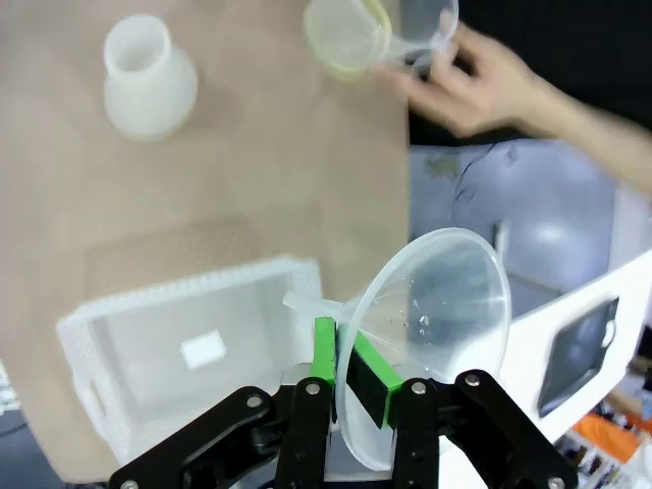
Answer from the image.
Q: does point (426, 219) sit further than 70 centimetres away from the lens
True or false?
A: True
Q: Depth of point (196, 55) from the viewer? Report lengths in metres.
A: 0.357
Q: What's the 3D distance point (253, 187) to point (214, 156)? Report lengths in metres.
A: 0.059
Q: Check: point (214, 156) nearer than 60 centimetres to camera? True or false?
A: True
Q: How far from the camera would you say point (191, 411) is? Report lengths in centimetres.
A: 44.4
